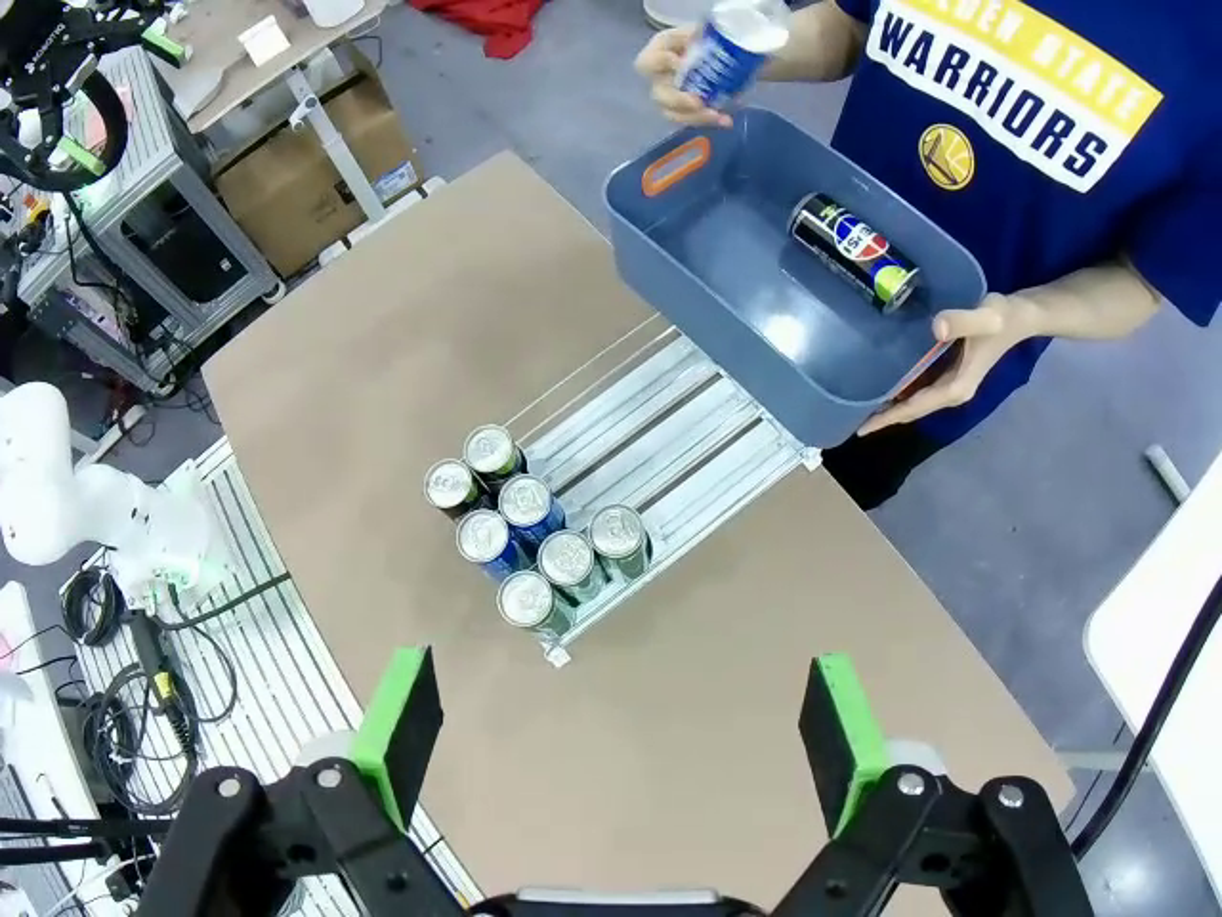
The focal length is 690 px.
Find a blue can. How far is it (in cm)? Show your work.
Pixel: (527, 505)
Edges: (510, 526), (550, 491)
Span in pixels = √((550 - 510)² + (526 - 491)²) = 53 px
Physical span ≈ 5.1 cm
Distance = focal length × physical span / span in pixels = 690 × 5.1 / 53 = 66.4 cm
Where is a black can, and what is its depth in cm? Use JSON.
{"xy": [854, 249], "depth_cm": 52.7}
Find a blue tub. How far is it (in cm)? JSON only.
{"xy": [701, 205], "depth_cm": 62.2}
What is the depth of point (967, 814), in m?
0.086
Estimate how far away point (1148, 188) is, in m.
0.395
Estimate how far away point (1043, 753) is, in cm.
63.2
